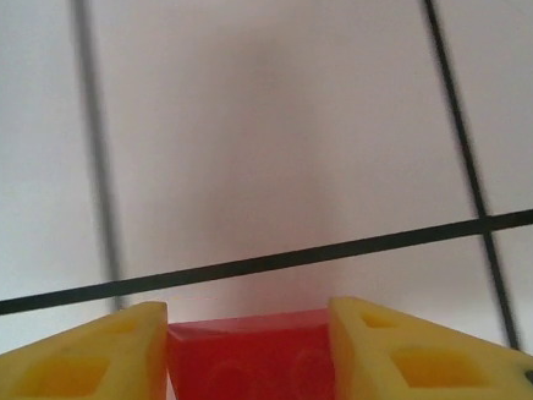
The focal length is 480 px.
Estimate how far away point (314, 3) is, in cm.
13.8
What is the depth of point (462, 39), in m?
0.13
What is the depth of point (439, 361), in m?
0.07
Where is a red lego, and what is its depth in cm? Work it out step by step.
Pixel: (254, 376)
Edge pixels: (173, 387), (334, 372)
Span in pixels = sqrt((334 - 173)**2 + (387 - 372)**2) = 162 px
True span ~ 2.8 cm
Distance = focal length * true span / span in pixels = 480 * 2.8 / 162 = 8.3 cm
